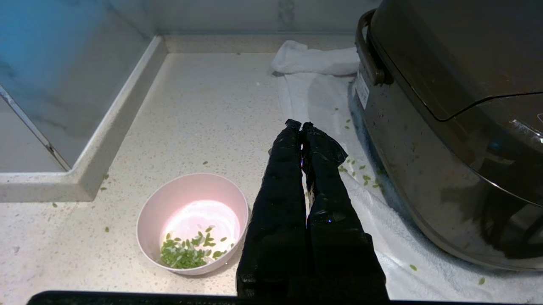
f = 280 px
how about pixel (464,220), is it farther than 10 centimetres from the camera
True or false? True.
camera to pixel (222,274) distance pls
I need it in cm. 30.0
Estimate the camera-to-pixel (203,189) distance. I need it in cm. 34.6
